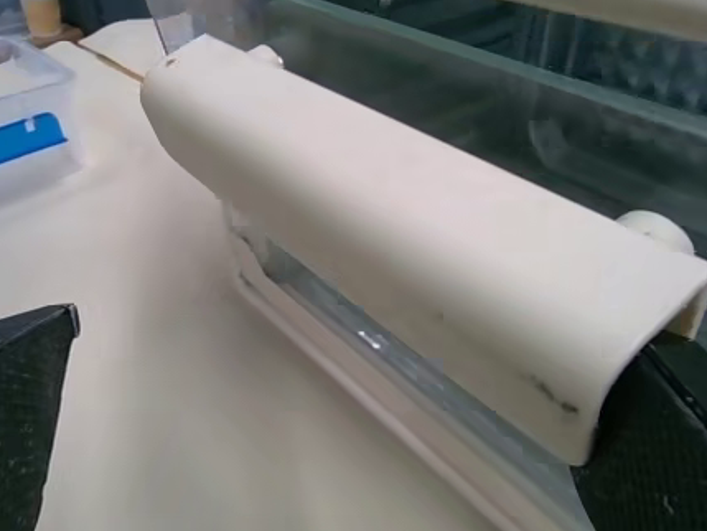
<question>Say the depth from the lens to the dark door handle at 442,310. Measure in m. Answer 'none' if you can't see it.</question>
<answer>none</answer>
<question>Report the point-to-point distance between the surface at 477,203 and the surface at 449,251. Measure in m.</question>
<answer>about 0.009 m</answer>
